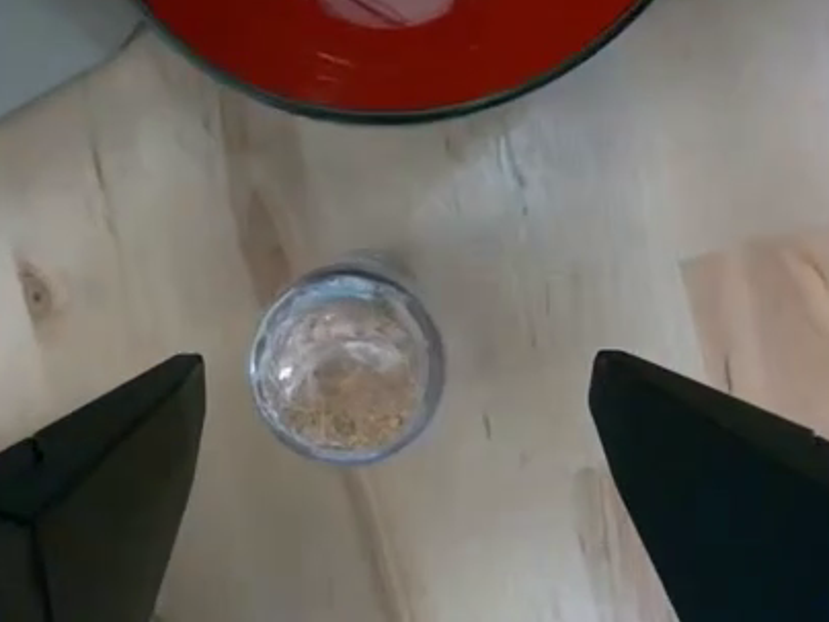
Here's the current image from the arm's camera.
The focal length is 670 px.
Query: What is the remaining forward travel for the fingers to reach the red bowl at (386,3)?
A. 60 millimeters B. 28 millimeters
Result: A
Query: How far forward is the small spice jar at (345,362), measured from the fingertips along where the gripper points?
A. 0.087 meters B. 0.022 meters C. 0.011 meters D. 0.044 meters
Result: C
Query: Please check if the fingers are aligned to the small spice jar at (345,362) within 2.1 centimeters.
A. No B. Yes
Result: B
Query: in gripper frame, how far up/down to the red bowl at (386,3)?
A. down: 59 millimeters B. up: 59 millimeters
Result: B
